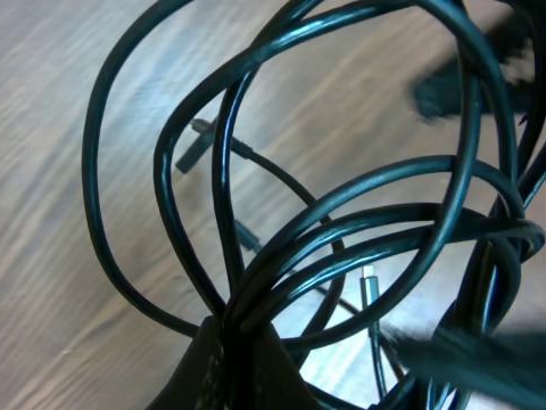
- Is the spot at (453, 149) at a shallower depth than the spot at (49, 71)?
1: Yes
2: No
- 2
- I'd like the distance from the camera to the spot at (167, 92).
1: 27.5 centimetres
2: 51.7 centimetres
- 1
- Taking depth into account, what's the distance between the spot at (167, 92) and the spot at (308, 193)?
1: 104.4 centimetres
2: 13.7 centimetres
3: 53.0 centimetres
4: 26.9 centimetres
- 2
